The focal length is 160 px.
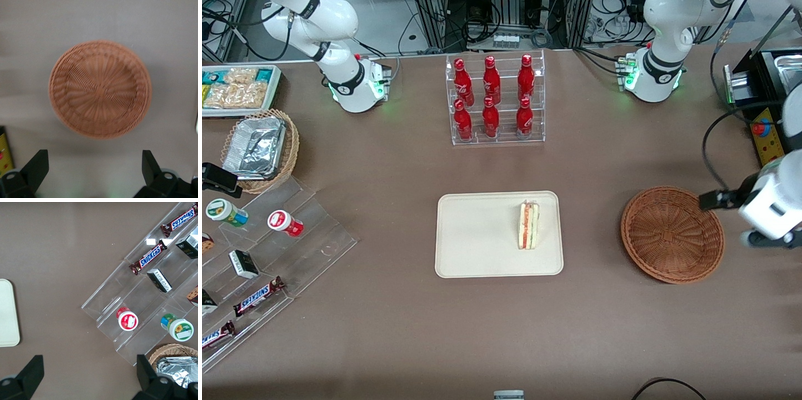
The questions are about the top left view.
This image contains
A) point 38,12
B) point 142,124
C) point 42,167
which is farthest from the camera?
point 142,124

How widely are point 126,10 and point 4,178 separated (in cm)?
45.7

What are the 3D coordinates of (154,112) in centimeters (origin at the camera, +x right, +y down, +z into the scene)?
(18.5, 4.6, 51.8)

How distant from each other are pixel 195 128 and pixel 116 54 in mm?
366

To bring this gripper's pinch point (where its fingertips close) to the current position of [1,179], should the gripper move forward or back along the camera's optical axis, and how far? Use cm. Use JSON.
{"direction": "back", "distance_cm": 5.8}

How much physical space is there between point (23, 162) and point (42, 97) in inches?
11.46

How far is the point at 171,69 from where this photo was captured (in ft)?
1.53

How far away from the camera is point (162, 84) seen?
1.592 ft

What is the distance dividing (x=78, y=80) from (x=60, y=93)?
67mm

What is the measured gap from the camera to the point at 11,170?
611mm

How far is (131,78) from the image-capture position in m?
0.47

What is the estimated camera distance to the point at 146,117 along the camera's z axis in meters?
0.53

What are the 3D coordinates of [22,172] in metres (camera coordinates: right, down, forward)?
(-0.055, 0.052, 0.116)

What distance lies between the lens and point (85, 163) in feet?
2.01

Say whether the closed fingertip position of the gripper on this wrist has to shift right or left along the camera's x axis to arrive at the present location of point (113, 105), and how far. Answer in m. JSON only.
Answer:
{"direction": "right", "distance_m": 0.050}

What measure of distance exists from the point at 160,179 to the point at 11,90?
0.55 meters

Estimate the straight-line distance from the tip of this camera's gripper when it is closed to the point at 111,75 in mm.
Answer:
341

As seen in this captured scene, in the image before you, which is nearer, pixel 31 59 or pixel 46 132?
pixel 31 59

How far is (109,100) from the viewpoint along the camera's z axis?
1.655 feet

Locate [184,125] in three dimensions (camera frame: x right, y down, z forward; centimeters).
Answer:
(28.9, 8.9, 52.3)

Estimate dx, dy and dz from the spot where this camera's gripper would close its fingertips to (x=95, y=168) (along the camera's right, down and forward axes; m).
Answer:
(-0.012, 0.214, 0.452)

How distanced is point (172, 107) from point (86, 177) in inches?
16.62

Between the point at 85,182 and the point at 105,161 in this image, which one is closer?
the point at 105,161

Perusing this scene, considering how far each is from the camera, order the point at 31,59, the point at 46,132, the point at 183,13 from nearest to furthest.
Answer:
the point at 183,13 → the point at 31,59 → the point at 46,132

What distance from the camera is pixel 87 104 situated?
1.697 feet

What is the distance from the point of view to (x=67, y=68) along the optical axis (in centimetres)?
46.9

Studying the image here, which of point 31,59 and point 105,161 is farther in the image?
point 105,161
